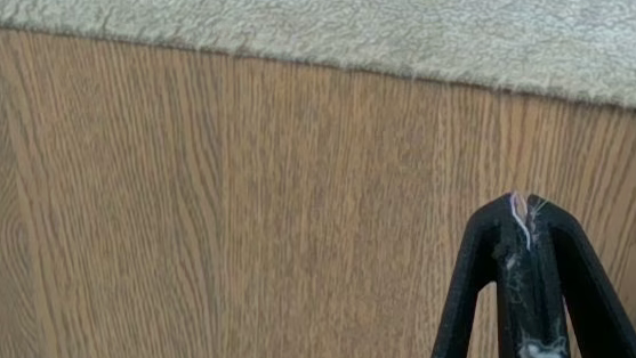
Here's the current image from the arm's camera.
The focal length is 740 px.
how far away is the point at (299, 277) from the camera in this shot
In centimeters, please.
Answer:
49.4 centimeters
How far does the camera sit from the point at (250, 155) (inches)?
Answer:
18.6 inches
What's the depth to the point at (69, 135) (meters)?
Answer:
0.494 meters
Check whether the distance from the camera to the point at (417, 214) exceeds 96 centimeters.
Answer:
No
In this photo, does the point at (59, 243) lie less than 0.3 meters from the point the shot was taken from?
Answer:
No
